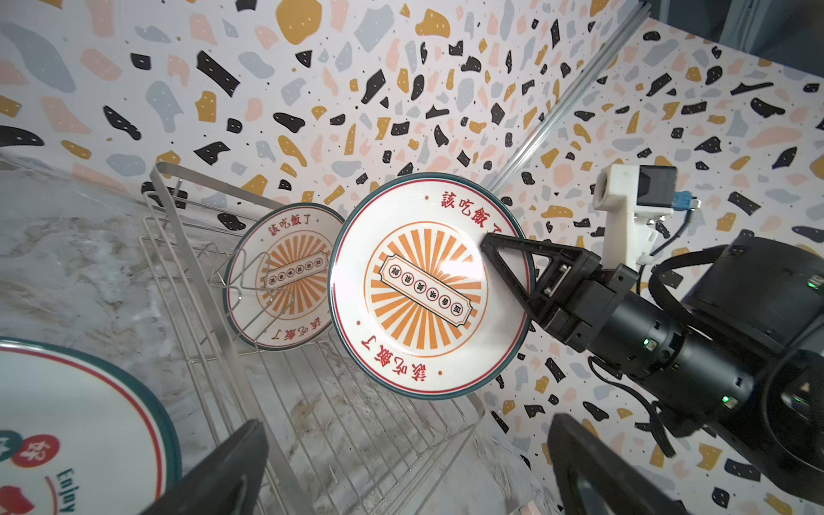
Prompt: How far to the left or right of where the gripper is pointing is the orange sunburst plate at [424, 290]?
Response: 1.8 cm right

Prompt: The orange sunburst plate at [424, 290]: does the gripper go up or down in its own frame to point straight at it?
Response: down

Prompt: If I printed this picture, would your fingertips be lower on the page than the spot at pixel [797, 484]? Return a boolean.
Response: false

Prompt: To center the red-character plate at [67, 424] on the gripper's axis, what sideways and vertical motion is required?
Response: 21.8 cm left, 7.7 cm down

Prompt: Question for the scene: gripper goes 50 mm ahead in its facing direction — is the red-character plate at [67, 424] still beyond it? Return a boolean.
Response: true

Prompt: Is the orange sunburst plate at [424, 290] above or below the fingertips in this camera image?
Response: above

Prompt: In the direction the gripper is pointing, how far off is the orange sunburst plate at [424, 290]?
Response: 16.7 cm

